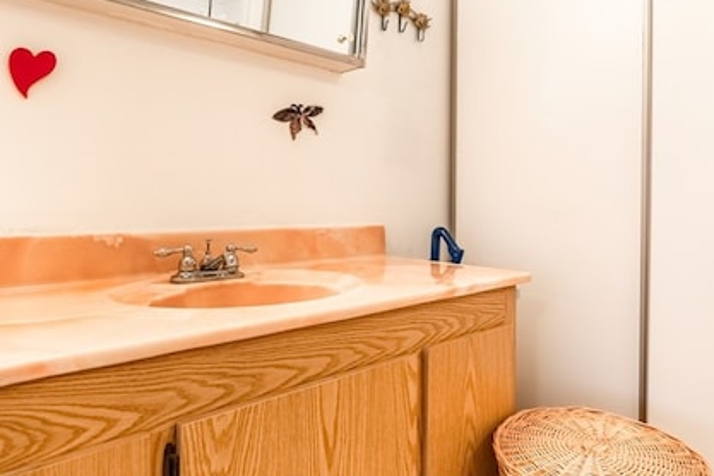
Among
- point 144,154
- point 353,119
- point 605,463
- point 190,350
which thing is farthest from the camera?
point 353,119

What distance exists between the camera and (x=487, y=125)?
5.59 feet

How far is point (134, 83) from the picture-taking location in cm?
116

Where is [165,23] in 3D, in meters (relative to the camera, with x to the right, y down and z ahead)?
(-0.44, -0.50, 1.16)

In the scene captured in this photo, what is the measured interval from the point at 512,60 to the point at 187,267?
124cm

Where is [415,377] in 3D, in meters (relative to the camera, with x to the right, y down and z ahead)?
(0.12, 0.29, 1.00)

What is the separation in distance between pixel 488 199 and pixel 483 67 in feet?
1.57

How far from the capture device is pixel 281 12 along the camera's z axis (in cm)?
131

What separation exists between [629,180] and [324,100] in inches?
36.9

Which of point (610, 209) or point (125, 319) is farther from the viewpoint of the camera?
point (610, 209)

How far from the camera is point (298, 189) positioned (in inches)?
57.3

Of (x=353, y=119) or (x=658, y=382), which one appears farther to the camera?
(x=353, y=119)

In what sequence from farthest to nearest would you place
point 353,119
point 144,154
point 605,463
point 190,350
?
point 353,119, point 144,154, point 605,463, point 190,350

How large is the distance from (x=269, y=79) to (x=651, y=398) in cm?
139

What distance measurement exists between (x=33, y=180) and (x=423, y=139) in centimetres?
119

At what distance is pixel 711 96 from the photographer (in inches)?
45.6

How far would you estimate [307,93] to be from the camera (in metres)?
1.46

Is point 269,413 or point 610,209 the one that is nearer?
point 269,413

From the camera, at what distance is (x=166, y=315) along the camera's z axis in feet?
2.54

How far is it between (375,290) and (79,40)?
836 mm

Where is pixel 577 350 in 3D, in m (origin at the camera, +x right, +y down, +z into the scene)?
(0.69, 0.35, 1.44)

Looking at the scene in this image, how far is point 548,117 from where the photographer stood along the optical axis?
1.52 meters

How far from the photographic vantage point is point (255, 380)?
765 millimetres
